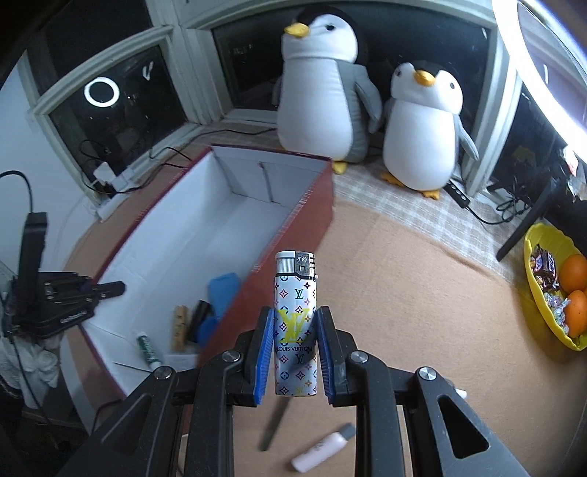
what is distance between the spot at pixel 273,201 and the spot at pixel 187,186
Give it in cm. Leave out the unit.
13.4
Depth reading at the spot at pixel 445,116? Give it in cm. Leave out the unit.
21.3
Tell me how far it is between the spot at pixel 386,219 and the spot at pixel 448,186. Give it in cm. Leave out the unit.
15.7
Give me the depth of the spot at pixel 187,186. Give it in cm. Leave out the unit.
28.6
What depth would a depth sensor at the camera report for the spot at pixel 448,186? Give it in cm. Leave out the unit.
32.1
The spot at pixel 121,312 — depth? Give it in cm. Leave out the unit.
24.0
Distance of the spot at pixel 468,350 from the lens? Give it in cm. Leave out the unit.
19.1
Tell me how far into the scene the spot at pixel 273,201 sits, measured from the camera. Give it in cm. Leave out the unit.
34.7
